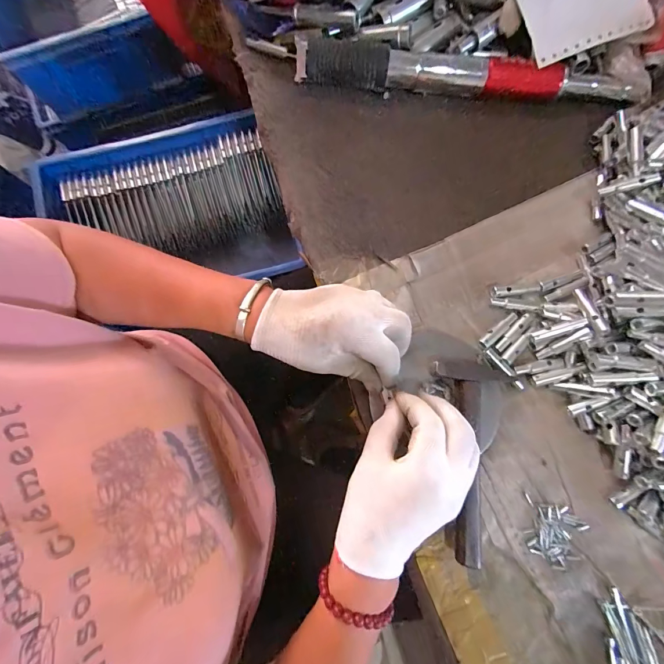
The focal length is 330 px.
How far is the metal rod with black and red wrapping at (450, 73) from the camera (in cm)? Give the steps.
Opposite edges: (296, 55), (648, 97)
Real size ≈ 40.0 cm
Apparent size = √((648 - 296)² + (97 - 55)²) = 354 px
Depth = focal length × real size / apparent size = 330 × 40.0 / 354 = 37.3 cm
